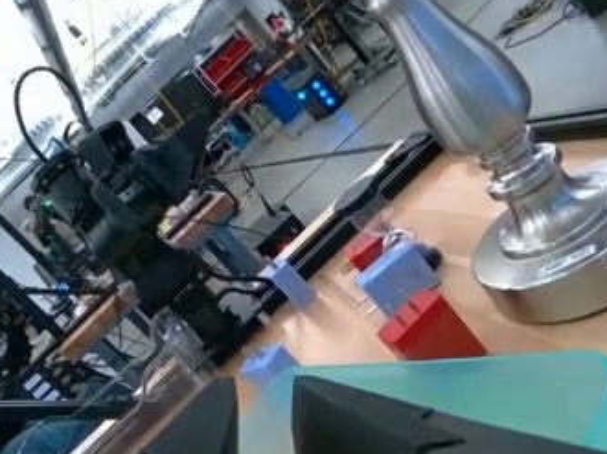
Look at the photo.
Q1. How far is the red block seen at (427, 333) from the end effector fingertips in inches?
A1. 12.2 inches.

